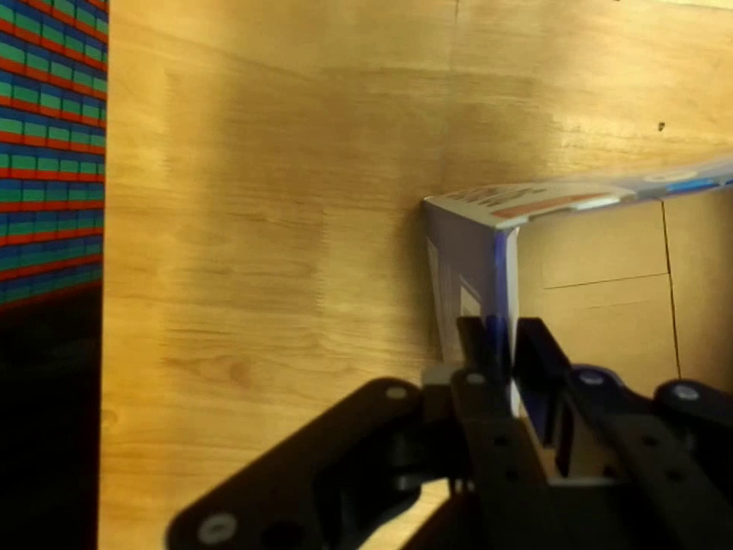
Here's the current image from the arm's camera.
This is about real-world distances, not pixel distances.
Distance from point 213,236 to point 128,28? No need to be exact.
approx. 0.14 m
please estimate depth for point 213,236
No need to be exact.
approx. 0.38 m
Quick sanity check: point 672,30 more than 0.8 m out from the camera?
nope
how far apart point 621,159 and point 157,110
No need to be exact.
approx. 0.31 m
Checking: how far is point 706,214 from point 672,30? No need to be exact.
approx. 0.12 m
From the camera, how far is point 706,214? No need to be exact.
approx. 0.35 m
What distance is point 128,28 from the camera at? No need to be exact.
approx. 0.37 m
